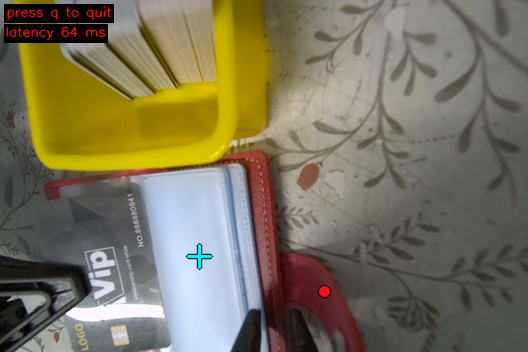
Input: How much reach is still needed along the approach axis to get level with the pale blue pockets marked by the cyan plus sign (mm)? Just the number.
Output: 19
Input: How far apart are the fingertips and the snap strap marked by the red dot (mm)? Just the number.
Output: 25
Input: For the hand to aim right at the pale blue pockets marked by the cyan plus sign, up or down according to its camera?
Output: up
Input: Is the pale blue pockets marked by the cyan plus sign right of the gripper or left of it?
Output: left
